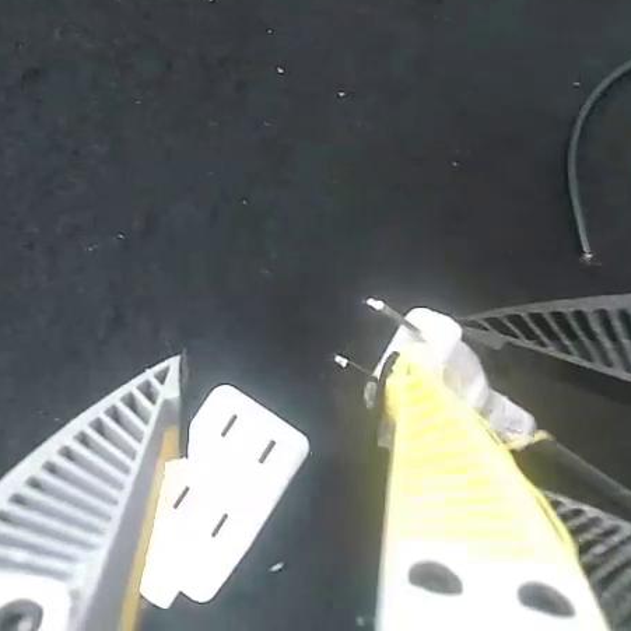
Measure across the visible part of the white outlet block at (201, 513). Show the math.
Actual span ≈ 5.7 cm
Endpoints: (148, 599), (266, 411)
Span in pixels = √((266 − 148)² + (599 − 411)²) = 222 px
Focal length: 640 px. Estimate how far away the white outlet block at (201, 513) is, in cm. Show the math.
Depth = focal length × actual span ÷ span in pixels = 640 × 5.7 ÷ 222 = 16.4 cm
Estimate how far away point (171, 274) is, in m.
0.203
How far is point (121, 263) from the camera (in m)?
0.204
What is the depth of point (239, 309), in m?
0.199
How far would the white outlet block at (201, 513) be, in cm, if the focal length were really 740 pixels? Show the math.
Depth = focal length × actual span ÷ span in pixels = 740 × 5.7 ÷ 222 = 19.0 cm
